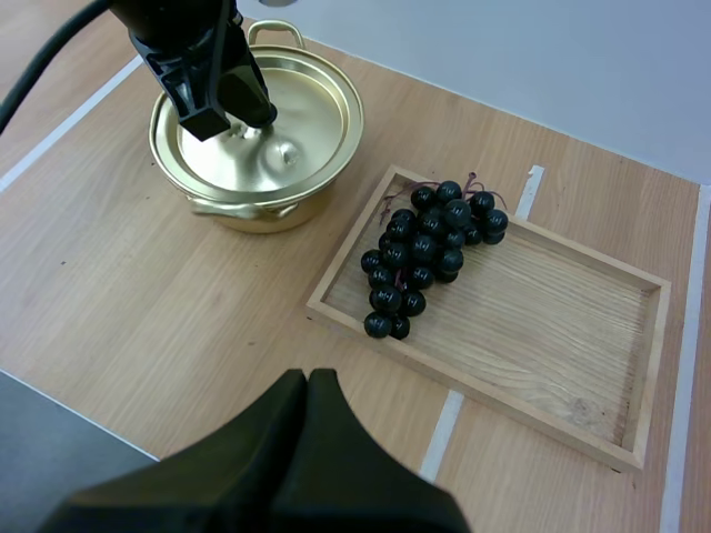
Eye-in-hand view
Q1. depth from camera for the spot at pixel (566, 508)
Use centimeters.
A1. 29.8 cm

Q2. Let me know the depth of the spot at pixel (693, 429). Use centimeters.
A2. 32.7 cm

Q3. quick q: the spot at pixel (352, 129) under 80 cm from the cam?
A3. yes

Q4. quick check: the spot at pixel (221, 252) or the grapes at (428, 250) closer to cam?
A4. the grapes at (428, 250)

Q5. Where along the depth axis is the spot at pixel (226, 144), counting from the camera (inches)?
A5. 13.2 in

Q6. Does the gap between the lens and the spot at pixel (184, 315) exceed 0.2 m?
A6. yes

